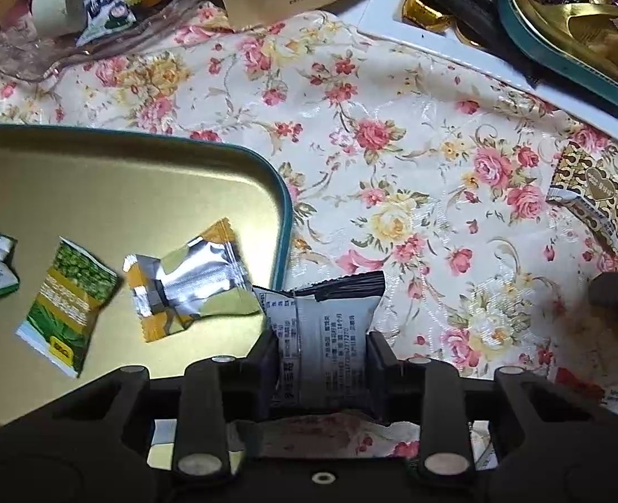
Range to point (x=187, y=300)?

22.0 centimeters

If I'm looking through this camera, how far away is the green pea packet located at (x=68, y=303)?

22.1 centimeters

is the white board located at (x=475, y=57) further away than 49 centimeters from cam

no

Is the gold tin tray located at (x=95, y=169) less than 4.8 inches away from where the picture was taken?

no

